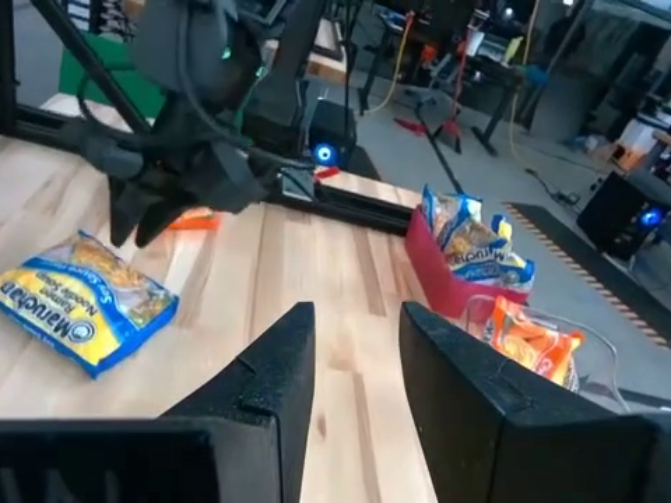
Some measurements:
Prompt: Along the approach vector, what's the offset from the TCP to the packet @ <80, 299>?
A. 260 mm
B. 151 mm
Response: A

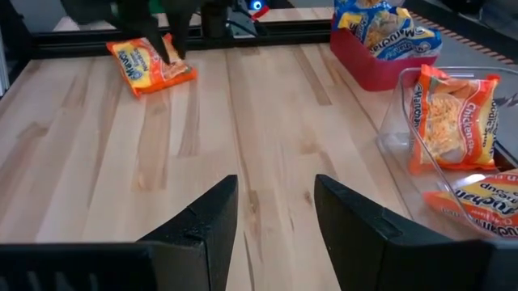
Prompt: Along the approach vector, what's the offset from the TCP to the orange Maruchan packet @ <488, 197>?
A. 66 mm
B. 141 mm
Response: B

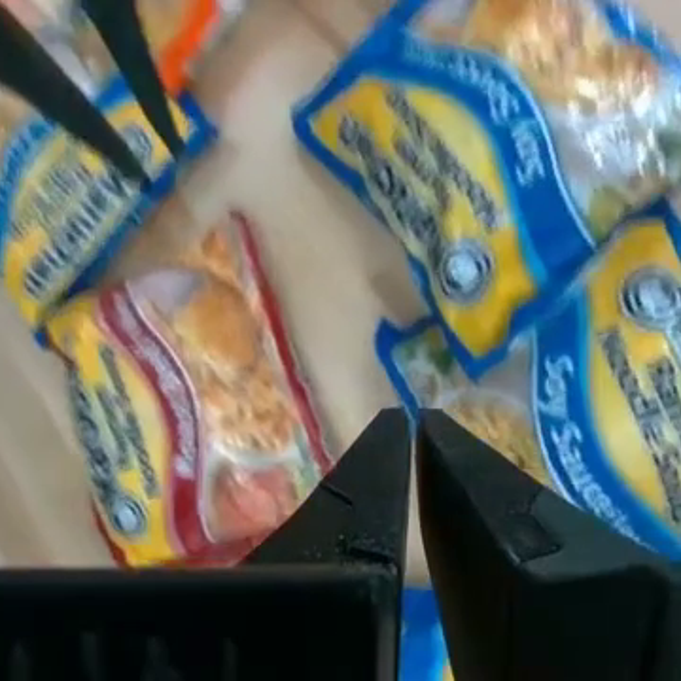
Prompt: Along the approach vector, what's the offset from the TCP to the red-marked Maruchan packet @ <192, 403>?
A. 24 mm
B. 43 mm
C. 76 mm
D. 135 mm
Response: D

